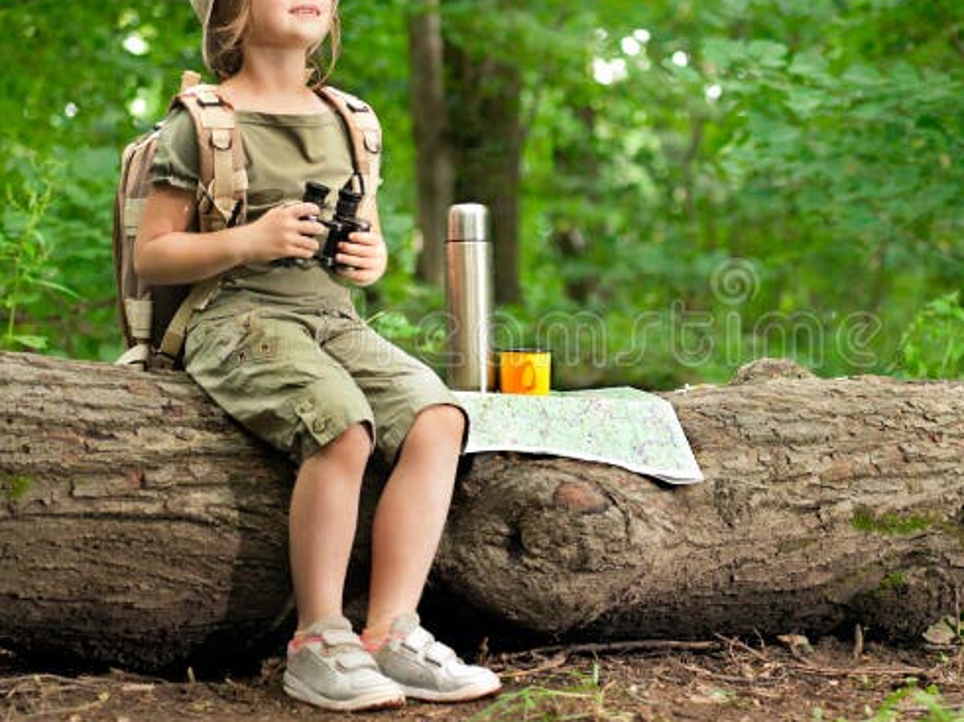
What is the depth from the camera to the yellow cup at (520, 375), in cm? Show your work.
Edges: (496, 372), (551, 372)
Real span across the line of sight ≈ 14.6 cm
Span in pixels = 551 - 496 = 55 px
Focal length ≈ 1430 px
Distance = focal length · real span / span in pixels = 1430 · 14.6 / 55 = 379.6 cm
